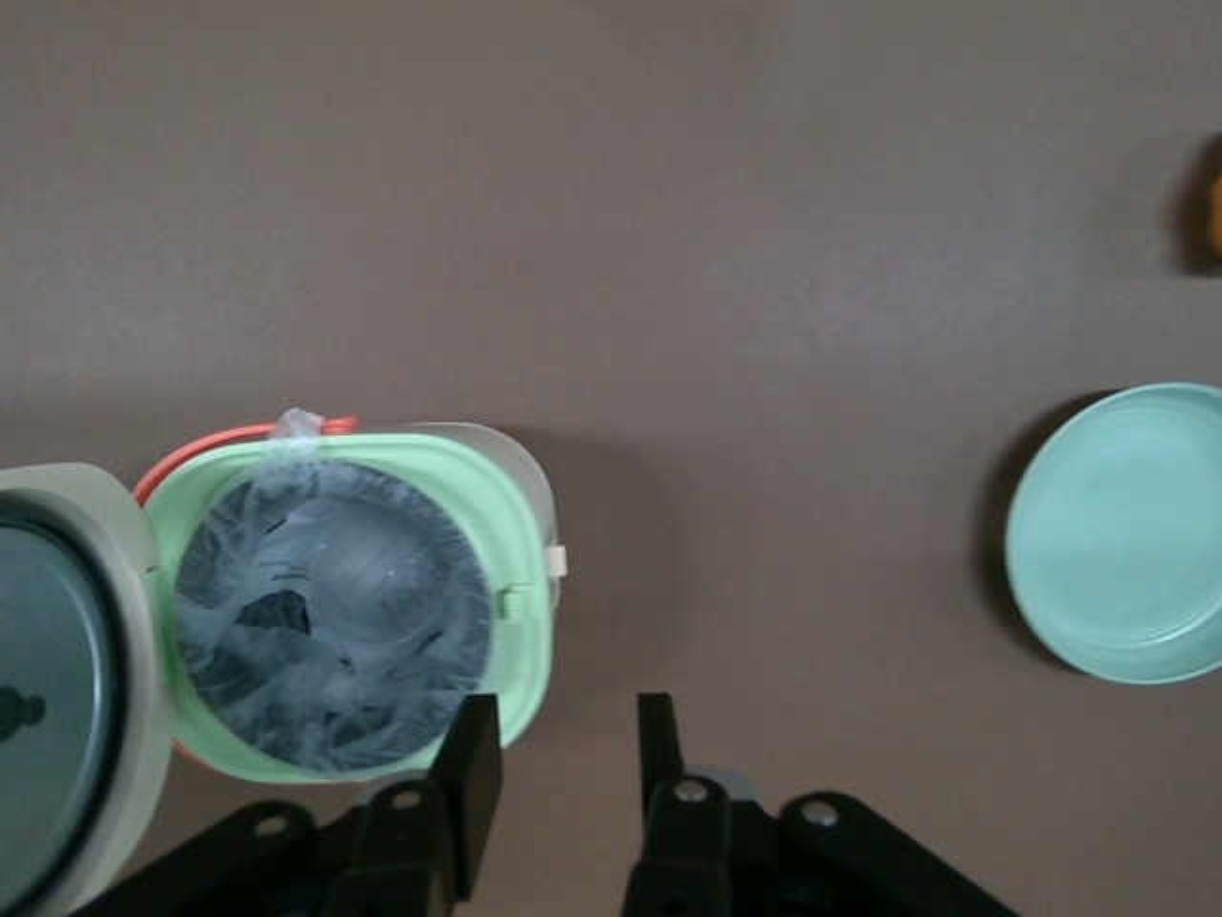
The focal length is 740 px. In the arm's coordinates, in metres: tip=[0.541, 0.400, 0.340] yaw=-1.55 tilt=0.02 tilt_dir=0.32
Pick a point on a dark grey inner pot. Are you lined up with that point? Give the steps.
Dark grey inner pot: pixel (329, 614)
Spot straight below the gripper: (610, 482)
Error right in the picture ≈ -0.116 m
Error up in the picture ≈ -0.028 m
Picture right, in the arm's axes = (cos(yaw), sin(yaw)) = (cos(-1.55), sin(-1.55)) = (0.021, -1.000)
Picture up, in the arm's axes = (-sin(yaw), cos(yaw)) = (1.000, 0.021)
Move = error right · picture right + error up · picture up = -0.116 · (0.021, -1.000) + (-0.028) · (1.000, 0.021) = (-0.030, 0.115) m
New position = tip + move = (0.541, 0.400) + (-0.030, 0.115) = (0.511, 0.515) m
Length of the move = √((-0.030)² + 0.115²) = 0.119 m
Lined up (within 0.02 m)? 0.119 ≥ 0.02, so no
